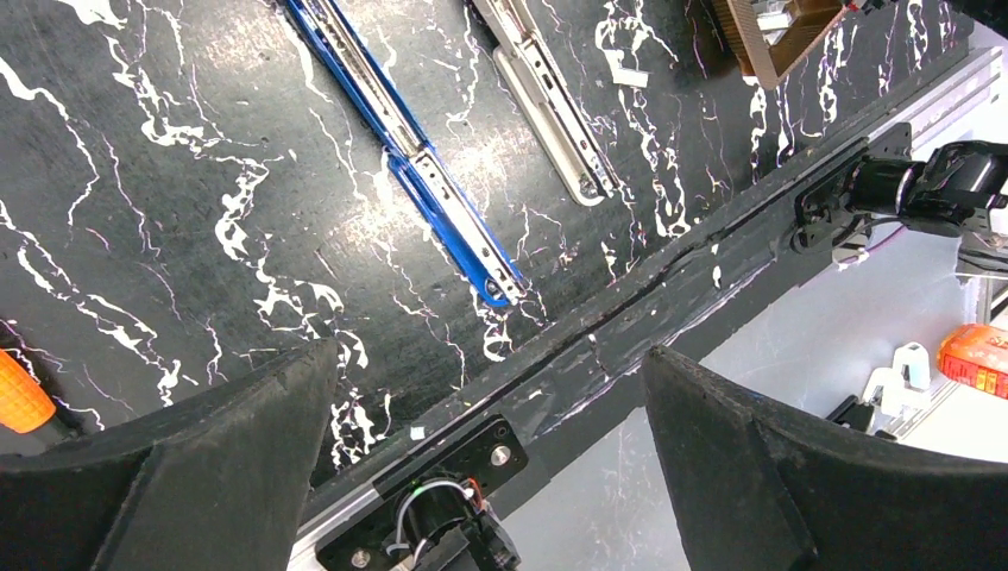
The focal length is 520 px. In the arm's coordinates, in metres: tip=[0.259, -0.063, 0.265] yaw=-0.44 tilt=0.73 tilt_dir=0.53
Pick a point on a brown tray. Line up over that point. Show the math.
Brown tray: at (768, 62)
Where the gripper would land: (330, 223)
Error right in the image ≈ 0.359 m
Error up in the image ≈ 0.122 m
Image right, in the arm's axes = (cos(yaw), sin(yaw)) = (cos(-0.44), sin(-0.44)) = (0.905, -0.426)
Image up, in the arm's axes = (-sin(yaw), cos(yaw)) = (0.426, 0.905)
Move = error right · image right + error up · image up = 0.359 · (0.905, -0.426) + 0.122 · (0.426, 0.905) = (0.377, -0.043) m
Goal = tip + move = (0.259, -0.063) + (0.377, -0.043) = (0.636, -0.106) m
Distance to move = √(0.377² + (-0.043)²) = 0.379 m
Lined up to begin with (within 0.02 m)? 0.379 ≥ 0.02, so no
